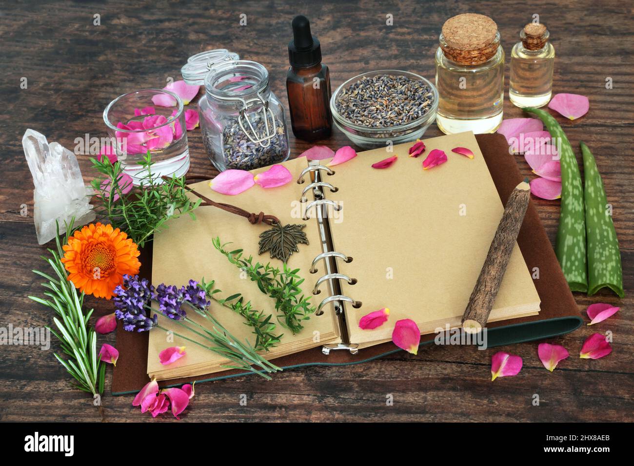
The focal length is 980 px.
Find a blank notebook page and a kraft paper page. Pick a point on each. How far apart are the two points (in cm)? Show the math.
Blank notebook page: pixel (421, 238), depth: about 74.0 cm
Kraft paper page: pixel (210, 263), depth: about 74.9 cm
Gap across the image: about 16.1 cm
Depth gap = 74.9 - 74.0 = 0.9 cm
Straight-line distance = sqrt(gap across the image^2 + depth gap^2) = sqrt(16.1^2 + 0.9^2) = 16.1 cm
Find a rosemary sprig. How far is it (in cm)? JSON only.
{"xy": [72, 324], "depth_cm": 72.4}
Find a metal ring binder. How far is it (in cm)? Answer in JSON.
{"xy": [327, 255], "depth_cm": 72.7}
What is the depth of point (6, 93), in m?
0.972
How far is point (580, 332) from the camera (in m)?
0.702
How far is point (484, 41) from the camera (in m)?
0.785
